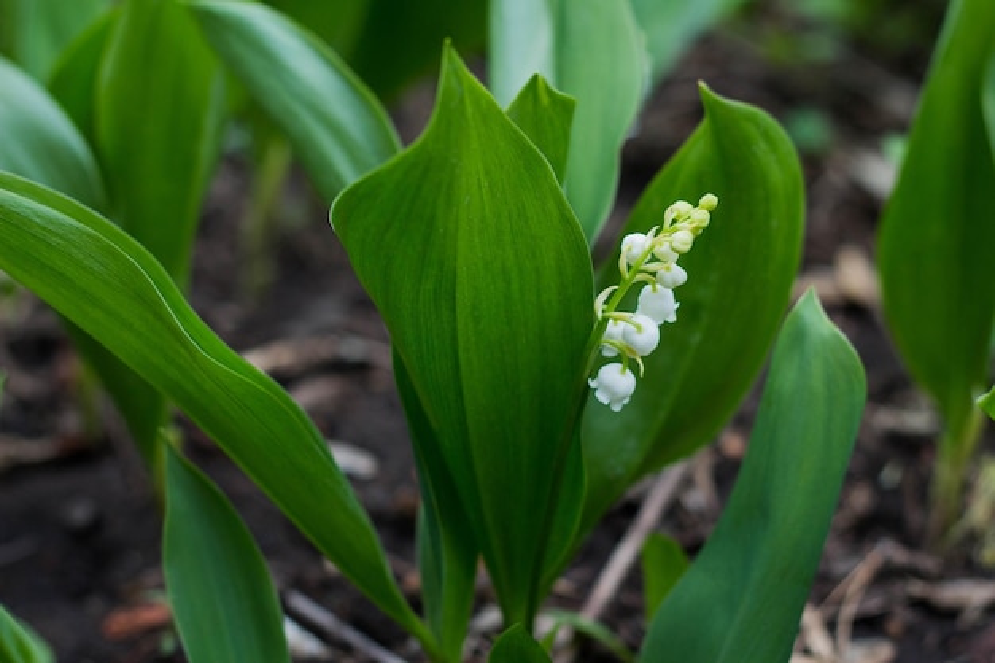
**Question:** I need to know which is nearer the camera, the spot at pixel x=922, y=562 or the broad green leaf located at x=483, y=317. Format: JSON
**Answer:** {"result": "broad green leaf located at x=483, y=317"}

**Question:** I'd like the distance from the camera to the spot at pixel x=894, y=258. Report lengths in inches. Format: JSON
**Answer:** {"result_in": 25.2}

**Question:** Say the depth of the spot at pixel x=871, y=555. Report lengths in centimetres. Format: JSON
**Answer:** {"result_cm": 69.3}

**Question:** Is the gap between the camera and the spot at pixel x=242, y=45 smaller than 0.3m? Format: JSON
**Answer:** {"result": false}

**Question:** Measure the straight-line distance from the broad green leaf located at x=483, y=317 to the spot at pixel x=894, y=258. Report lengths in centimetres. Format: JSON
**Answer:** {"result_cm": 21.6}

